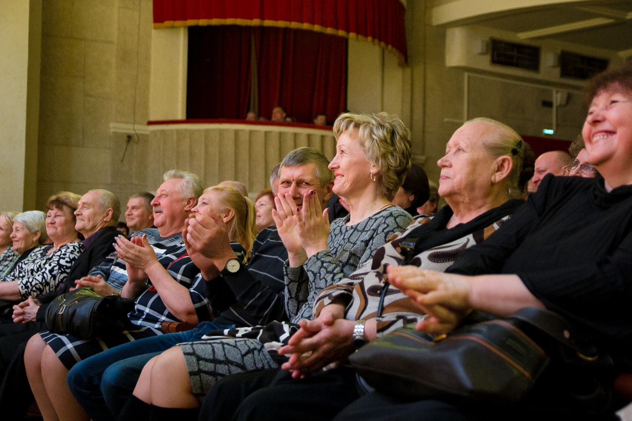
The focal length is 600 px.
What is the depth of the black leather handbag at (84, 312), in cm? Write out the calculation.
Edges: (47, 308), (132, 325)
Actual size ~ 31.9 cm
Size in the image = sqrt((132 - 47)**2 + (325 - 308)**2) = 87 px
Distance = focal length * actual size / size in the image = 600 * 31.9 / 87 = 220.0 cm
